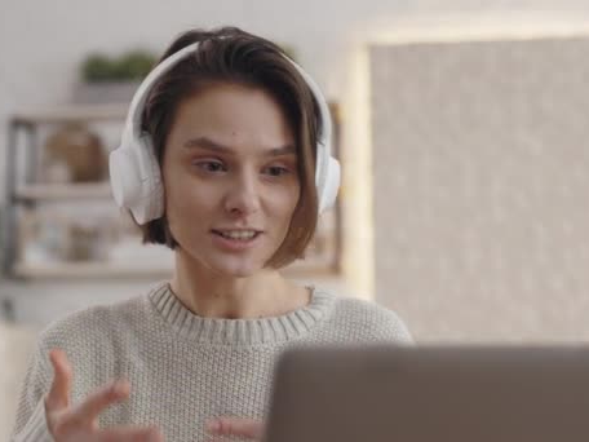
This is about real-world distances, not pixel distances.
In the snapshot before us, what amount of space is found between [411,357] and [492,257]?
2614 mm

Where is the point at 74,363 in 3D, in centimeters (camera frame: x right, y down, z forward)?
(-23, 15, 102)

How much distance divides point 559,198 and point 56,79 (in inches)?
66.1

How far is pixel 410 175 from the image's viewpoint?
300 centimetres

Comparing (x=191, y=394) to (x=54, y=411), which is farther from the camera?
(x=191, y=394)

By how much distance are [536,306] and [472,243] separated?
27 cm

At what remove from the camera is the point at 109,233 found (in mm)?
3189

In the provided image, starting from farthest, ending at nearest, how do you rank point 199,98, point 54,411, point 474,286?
point 474,286 > point 199,98 > point 54,411

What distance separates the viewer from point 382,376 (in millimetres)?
395

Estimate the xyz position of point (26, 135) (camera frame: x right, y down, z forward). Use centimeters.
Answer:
(-90, -29, 328)

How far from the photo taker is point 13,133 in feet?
10.6

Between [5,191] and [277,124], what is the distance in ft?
8.30

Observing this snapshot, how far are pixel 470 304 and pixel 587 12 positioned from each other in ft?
3.22

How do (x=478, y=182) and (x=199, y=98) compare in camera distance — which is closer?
(x=199, y=98)

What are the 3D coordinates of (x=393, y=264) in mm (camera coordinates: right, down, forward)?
(302, 132, 2979)

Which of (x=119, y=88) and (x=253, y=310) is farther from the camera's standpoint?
(x=119, y=88)

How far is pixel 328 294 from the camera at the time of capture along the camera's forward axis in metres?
1.08

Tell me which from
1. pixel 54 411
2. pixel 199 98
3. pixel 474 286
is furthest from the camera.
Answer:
pixel 474 286

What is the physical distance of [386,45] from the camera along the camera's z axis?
10.0ft

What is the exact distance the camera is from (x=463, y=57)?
3.02 meters

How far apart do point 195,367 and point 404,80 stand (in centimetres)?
216

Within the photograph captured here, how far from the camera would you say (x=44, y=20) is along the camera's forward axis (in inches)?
129

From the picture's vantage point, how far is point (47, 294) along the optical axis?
3213 millimetres
